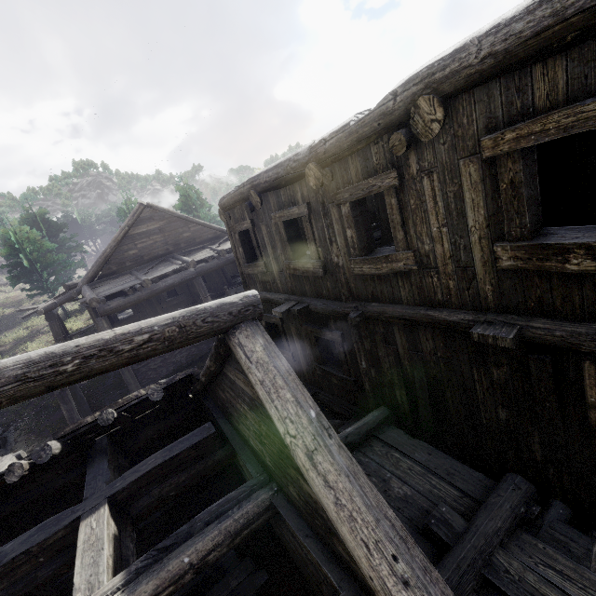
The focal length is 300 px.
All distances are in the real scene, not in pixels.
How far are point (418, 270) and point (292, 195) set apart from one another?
3.06 metres

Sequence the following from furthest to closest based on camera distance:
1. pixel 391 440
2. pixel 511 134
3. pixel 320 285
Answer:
pixel 320 285
pixel 391 440
pixel 511 134

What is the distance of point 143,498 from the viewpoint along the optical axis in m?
5.35

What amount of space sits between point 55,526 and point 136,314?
12.0m

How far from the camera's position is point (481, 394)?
4.23 meters

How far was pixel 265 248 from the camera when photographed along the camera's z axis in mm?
7629

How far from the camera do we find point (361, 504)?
2459 mm

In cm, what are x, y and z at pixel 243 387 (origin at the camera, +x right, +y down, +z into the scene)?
(-79, 131, 433)

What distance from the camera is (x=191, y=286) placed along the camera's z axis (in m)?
16.8

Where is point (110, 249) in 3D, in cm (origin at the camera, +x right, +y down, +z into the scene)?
(-943, -246, 1498)

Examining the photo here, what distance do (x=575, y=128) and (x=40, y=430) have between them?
20694mm

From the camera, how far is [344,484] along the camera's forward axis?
2564mm

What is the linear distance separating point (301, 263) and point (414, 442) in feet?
13.0

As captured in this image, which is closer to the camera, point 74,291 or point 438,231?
point 438,231

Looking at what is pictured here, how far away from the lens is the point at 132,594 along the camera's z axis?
350 cm

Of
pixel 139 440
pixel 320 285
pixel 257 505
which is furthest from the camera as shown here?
pixel 139 440

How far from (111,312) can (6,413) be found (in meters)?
10.1

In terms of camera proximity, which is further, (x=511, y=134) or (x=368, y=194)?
(x=368, y=194)

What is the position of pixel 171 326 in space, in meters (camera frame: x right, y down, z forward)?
(-1.46, 0.33, 3.44)

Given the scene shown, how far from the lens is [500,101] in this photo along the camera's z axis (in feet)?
9.34

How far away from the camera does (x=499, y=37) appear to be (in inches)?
104

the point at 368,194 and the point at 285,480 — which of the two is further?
the point at 368,194

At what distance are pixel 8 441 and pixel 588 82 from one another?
2186cm
